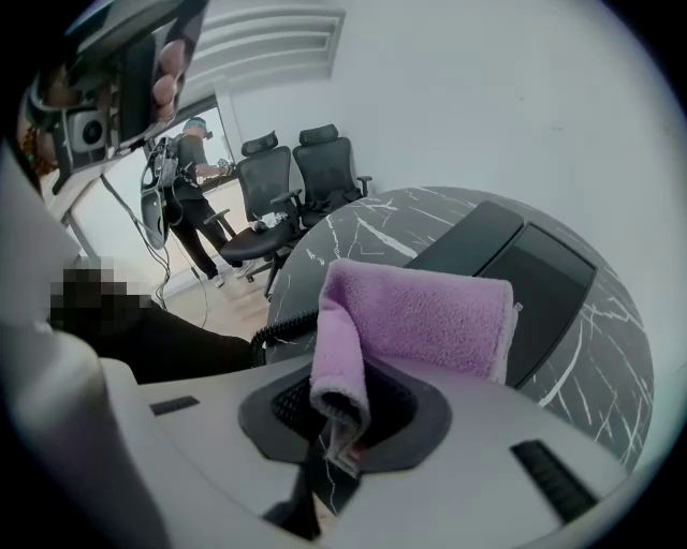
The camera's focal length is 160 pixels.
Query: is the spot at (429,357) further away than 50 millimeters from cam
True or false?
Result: True.
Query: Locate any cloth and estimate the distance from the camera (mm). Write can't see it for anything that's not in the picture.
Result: (420,316), 96 millimeters
